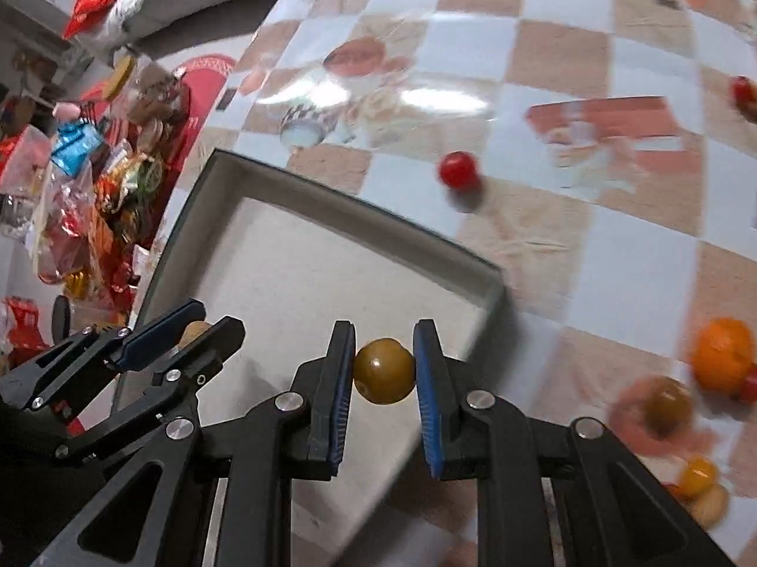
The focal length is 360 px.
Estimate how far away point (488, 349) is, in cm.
16.6
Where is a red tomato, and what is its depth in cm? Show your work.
Pixel: (457, 168)
Edges: (453, 152), (462, 190)
Apparent span = √((462 - 453)² + (190 - 152)²) = 39 px
True span ≈ 2.0 cm
Depth = focal length · true span / apparent span = 360 · 2.0 / 39 = 18.5 cm
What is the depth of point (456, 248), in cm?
15.1
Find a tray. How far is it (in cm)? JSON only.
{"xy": [274, 250], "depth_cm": 22.6}
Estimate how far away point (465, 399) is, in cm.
8.0
